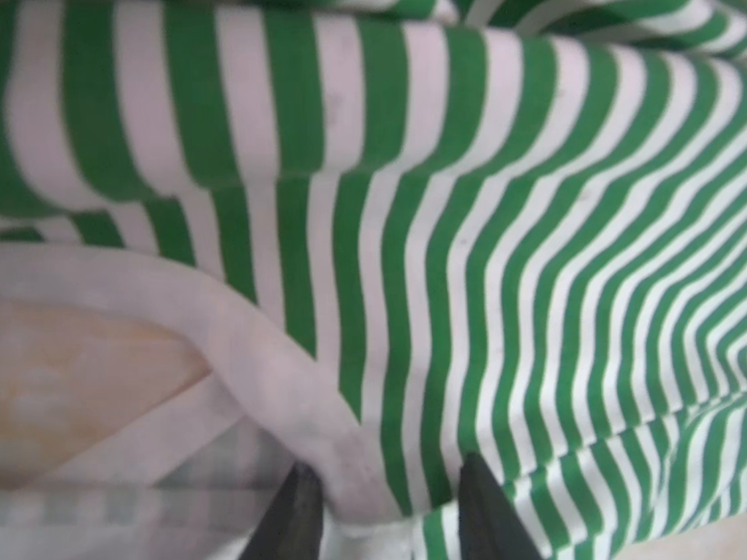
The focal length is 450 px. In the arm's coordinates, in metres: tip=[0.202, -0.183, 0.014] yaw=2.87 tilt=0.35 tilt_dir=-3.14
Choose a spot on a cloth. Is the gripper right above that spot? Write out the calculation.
Cloth: at (584, 113)
Spot straight below the gripper: (384, 473)
Offset right in the picture ≈ 0.031 m
Offset up in the picture ≈ 0.071 m
Picture right, in the arm's axes = (cos(yaw), sin(yaw)) = (cos(2.87), sin(2.87)) = (-0.963, 0.268)
Picture up, in the arm's axes = (-sin(yaw), cos(yaw)) = (-0.268, -0.963)
Move = offset right × picture right + offset up × picture up = 0.031 × (-0.963, 0.268) + 0.071 × (-0.268, -0.963) = (-0.049, -0.060) m
New position = tip + move = (0.202, -0.183) + (-0.049, -0.060) = (0.153, -0.243) m
Distance to move = √((-0.049)² + (-0.060)²) = 0.077 m
Lined up (within 0.02 m)? 0.077 ≥ 0.02, so no
